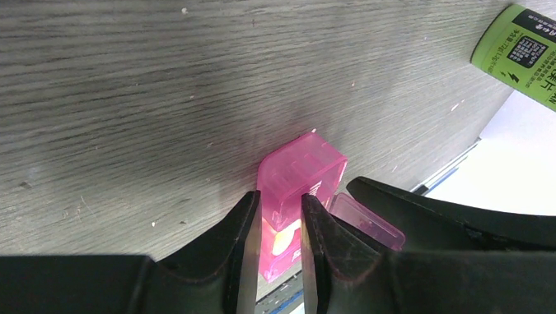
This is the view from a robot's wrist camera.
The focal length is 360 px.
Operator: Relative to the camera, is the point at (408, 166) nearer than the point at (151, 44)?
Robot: No.
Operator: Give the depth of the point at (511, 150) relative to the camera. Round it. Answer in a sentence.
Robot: The distance from the camera to the point at (511, 150) is 24 in.
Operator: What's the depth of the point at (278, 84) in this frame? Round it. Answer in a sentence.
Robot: The estimated depth of the point at (278, 84) from the camera is 5 in.
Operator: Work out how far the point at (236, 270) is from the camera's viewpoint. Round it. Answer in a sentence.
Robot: The camera sees the point at (236, 270) at a depth of 3 in.
